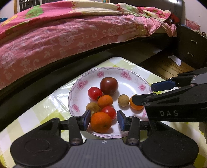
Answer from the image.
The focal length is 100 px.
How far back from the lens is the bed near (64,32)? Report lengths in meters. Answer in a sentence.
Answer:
The bed near (64,32) appears at a camera distance of 0.200 meters.
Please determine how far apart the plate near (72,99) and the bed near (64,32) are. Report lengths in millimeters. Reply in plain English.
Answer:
Straight-line distance, the plate near (72,99) to the bed near (64,32): 170 millimeters.
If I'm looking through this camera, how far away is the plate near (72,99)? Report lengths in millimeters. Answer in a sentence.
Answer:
Measured from the camera, the plate near (72,99) is 191 millimeters away.
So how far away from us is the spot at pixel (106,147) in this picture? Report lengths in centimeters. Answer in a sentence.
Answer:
The camera sees the spot at pixel (106,147) at a depth of 5.1 centimeters.
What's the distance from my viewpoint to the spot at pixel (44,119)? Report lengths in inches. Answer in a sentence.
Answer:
The distance from the camera to the spot at pixel (44,119) is 7.1 inches.
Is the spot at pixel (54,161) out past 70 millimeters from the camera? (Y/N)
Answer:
N
